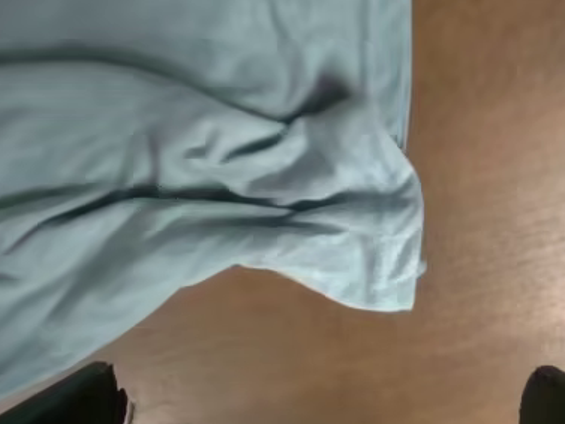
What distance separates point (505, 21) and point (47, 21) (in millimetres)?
217

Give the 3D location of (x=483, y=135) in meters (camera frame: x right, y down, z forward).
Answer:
(0.096, -0.036, 0.225)

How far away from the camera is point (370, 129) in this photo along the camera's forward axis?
0.233 m

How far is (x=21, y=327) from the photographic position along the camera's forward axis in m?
0.297

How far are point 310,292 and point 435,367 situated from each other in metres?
0.081

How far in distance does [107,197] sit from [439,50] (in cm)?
18.3

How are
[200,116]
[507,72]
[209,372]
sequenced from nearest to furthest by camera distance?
[507,72]
[200,116]
[209,372]

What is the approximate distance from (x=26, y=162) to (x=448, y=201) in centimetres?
22.0

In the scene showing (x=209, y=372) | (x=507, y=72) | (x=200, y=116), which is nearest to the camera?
(x=507, y=72)

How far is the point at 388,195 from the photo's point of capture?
0.787ft

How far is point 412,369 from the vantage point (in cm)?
26.5

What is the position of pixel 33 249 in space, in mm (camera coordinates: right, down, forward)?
(-137, 21, 281)

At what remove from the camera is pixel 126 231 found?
0.268 metres

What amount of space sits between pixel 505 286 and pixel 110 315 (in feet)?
0.716

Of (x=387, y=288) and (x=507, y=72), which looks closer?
(x=507, y=72)

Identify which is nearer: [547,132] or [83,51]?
[547,132]

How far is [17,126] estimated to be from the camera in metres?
0.261

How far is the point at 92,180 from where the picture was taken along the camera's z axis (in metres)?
0.263

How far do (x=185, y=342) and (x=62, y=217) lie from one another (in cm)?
9.6

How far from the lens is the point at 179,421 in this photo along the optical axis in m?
0.298

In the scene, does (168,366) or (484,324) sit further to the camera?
(168,366)

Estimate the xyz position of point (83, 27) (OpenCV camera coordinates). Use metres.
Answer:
(-0.096, -0.089, 0.242)

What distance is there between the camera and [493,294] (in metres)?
0.245
